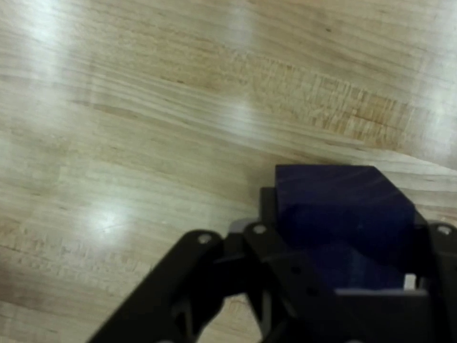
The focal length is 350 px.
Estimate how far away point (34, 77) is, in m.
0.178
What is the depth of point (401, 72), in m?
0.173
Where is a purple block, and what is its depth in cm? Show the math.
Position in the image: (343, 200)
Edges: (277, 225), (416, 229)
Size in the image = sqrt((416 - 277)^2 + (229 - 225)^2) = 139 px
Actual size ≈ 5.4 cm
Depth = focal length * actual size / size in the image = 350 * 5.4 / 139 = 13.6 cm
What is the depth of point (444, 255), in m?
0.103
